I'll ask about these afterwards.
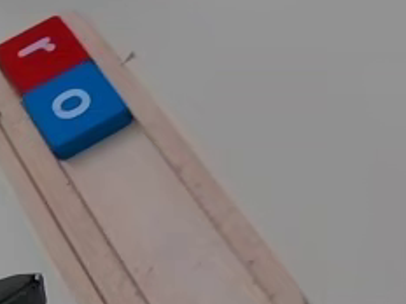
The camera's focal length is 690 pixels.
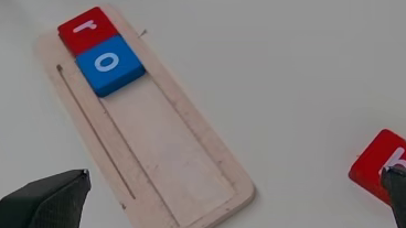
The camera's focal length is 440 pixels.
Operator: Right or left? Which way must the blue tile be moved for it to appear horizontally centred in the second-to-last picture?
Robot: right
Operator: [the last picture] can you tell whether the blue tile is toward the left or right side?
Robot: left
